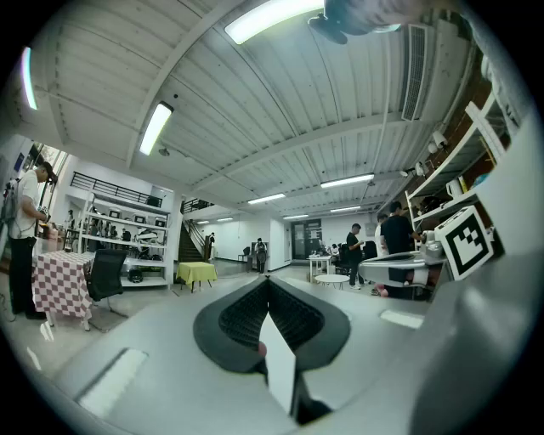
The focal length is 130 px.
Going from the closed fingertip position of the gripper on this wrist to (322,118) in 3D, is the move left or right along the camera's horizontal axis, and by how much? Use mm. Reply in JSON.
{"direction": "right", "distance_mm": 784}

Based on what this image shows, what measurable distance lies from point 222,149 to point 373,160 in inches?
129.47

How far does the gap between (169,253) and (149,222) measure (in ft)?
3.198

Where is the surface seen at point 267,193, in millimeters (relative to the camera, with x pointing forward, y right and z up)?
(4288, -64, 751)

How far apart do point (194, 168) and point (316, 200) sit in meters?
4.307

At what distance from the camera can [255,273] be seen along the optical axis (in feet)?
15.872

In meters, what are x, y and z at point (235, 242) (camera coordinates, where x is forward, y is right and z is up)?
(5.946, -1.626, -1.291)

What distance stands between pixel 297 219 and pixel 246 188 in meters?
3.233

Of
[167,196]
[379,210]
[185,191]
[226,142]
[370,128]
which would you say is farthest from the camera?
[167,196]

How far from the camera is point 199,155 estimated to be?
235.2 cm

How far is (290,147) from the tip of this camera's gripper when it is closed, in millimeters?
2265

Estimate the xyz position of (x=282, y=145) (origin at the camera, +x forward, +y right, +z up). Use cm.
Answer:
(207.9, 23.4, 122.0)

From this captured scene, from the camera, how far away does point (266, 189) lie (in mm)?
3965

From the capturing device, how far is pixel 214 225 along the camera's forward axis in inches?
247.01

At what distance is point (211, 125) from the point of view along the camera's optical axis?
167.0 cm

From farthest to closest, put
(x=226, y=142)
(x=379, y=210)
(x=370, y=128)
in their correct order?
(x=379, y=210) → (x=226, y=142) → (x=370, y=128)

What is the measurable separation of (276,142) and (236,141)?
711mm

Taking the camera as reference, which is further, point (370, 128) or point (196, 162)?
point (196, 162)

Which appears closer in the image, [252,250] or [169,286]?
[169,286]

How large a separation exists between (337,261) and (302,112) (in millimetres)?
5157

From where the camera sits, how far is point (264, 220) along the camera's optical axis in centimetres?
556.1

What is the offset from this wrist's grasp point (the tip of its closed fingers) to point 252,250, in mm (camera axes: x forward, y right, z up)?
(5489, -736, -1497)

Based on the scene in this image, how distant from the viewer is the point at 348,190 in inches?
156.79

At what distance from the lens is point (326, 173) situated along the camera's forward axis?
10.101ft

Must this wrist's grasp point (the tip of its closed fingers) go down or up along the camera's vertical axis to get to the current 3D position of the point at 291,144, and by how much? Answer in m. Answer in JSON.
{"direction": "up", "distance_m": 1.264}

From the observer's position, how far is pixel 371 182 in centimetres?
305.5

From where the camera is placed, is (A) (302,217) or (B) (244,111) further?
(A) (302,217)
